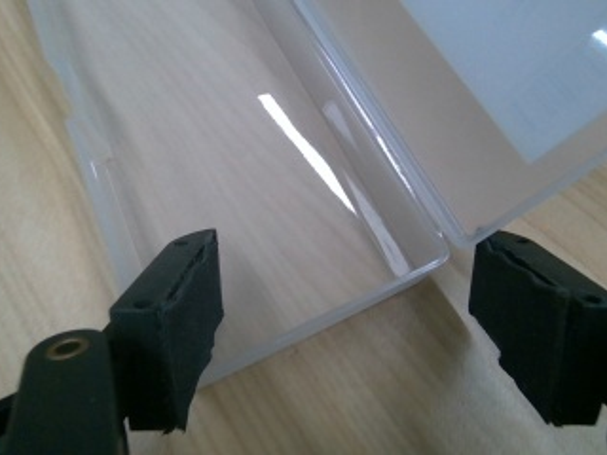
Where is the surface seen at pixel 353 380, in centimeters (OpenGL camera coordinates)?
(1.2, -3.8, -10.1)

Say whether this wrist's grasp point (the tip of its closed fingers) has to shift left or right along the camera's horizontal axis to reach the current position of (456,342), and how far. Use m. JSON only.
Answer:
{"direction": "right", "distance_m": 0.028}

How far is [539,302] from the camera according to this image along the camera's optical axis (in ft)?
0.23

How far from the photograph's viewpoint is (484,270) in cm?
8.4

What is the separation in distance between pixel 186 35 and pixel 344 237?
92mm

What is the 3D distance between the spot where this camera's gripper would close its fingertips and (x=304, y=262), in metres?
0.01

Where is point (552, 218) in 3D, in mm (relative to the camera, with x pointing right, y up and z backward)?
(75, 3, -122)

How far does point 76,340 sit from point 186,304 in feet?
0.06

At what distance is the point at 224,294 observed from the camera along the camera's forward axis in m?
0.11

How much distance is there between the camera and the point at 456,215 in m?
0.12

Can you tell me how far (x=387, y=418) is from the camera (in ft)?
0.32

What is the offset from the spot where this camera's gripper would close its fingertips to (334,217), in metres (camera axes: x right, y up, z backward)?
(-0.002, 0.009, -0.007)

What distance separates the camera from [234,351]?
103mm

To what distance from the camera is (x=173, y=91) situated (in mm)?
134

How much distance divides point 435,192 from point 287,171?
0.04 m

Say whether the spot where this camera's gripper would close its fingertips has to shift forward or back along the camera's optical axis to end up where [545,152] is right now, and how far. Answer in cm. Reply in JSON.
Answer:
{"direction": "forward", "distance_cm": 1.9}

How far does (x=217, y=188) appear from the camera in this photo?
121mm

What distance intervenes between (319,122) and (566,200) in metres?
0.08

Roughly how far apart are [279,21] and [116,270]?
4.03 inches

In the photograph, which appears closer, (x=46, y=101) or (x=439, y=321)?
(x=439, y=321)

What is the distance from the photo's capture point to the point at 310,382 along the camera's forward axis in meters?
0.10

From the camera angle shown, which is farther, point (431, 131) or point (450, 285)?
point (431, 131)

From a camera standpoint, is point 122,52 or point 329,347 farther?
point 122,52

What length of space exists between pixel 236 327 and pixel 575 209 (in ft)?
0.35

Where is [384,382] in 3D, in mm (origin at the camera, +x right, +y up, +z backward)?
(20, -38, -102)
